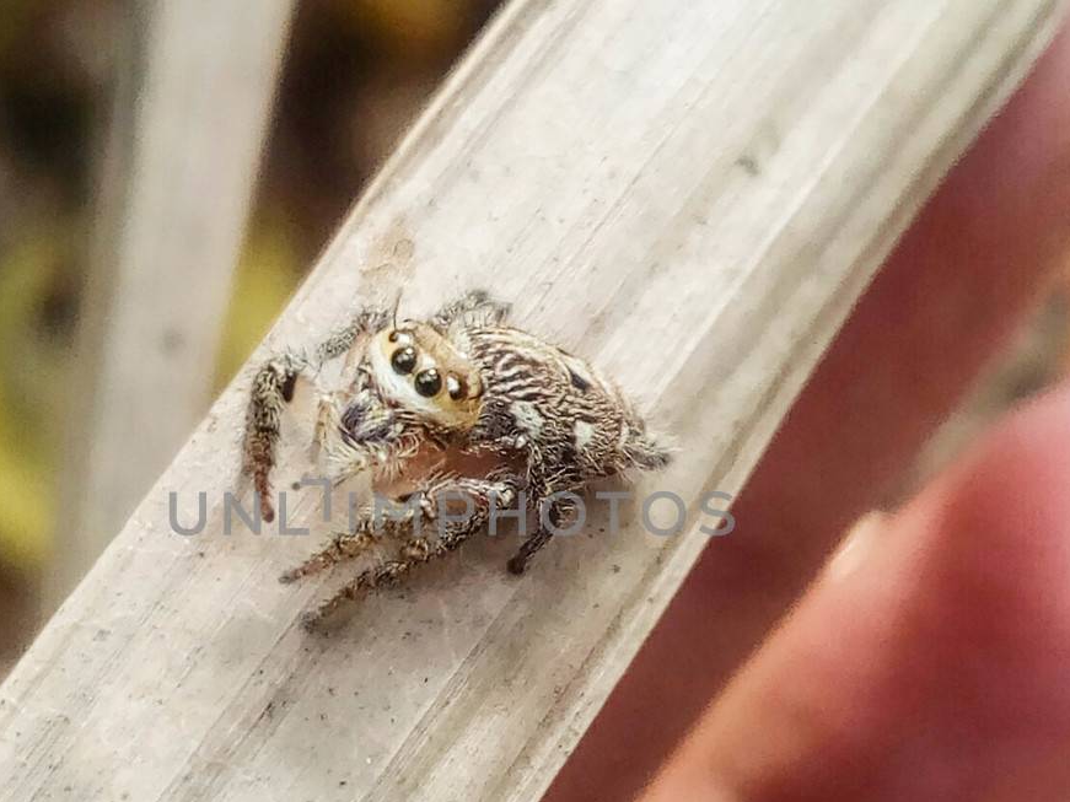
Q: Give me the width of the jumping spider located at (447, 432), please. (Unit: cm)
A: 0.7 centimeters
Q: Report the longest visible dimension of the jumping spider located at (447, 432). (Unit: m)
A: 0.012 meters
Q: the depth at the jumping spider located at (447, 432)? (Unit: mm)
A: 42 millimeters
